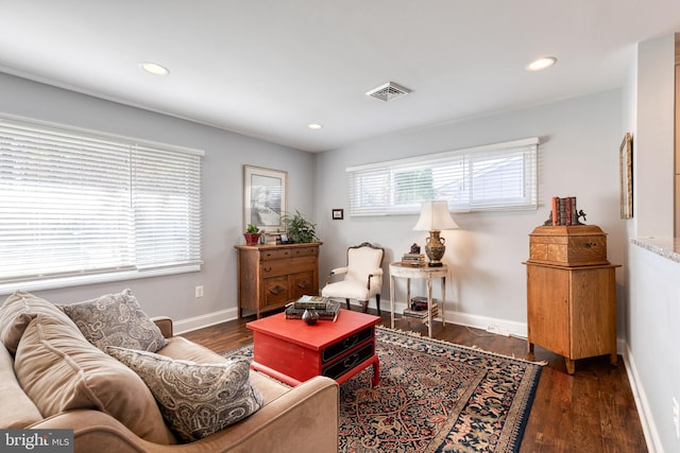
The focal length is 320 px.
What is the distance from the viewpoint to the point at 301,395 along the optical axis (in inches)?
43.5

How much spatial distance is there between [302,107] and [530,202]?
2473 mm

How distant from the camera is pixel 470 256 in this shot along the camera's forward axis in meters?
3.54

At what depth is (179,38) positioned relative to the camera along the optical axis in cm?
200

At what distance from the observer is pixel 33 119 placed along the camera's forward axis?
8.27 ft

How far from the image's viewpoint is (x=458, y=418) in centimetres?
188

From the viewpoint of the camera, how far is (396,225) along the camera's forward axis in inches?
163

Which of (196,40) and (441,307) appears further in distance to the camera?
(441,307)

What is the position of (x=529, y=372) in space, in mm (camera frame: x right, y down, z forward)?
(1437, 1111, 2402)

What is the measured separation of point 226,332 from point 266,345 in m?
1.50

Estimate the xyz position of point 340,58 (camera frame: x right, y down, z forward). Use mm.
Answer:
(4, -1194, 2254)

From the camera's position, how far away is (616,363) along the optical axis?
2.52 meters

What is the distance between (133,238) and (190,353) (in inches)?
72.9

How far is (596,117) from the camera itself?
2865mm

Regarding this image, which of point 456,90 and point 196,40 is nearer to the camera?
point 196,40

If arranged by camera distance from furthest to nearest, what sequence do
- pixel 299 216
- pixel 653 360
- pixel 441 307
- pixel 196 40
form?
pixel 299 216
pixel 441 307
pixel 196 40
pixel 653 360

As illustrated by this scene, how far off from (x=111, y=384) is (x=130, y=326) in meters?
1.23

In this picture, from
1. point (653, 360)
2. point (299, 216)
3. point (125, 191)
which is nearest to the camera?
point (653, 360)

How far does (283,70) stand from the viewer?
7.93 feet

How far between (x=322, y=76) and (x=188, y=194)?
6.65ft

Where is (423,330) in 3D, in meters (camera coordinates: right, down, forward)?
(0.90, 1.13, 3.43)

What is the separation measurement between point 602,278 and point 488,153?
1606 mm

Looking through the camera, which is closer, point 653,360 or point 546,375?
point 653,360
